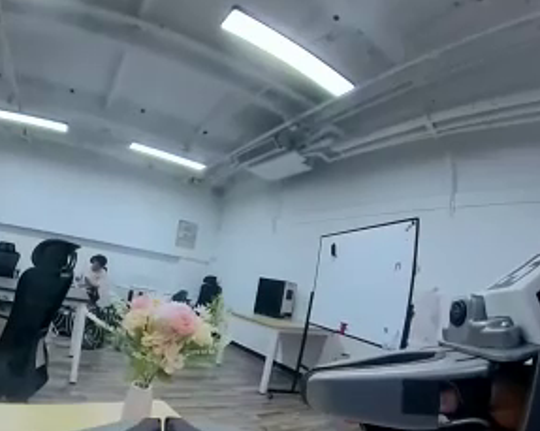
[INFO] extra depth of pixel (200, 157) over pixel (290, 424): 3.08 m
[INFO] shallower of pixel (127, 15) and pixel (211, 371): pixel (127, 15)
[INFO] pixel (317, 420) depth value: 2.44 m
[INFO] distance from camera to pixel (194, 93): 3.97 m
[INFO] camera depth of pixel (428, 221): 3.38 m
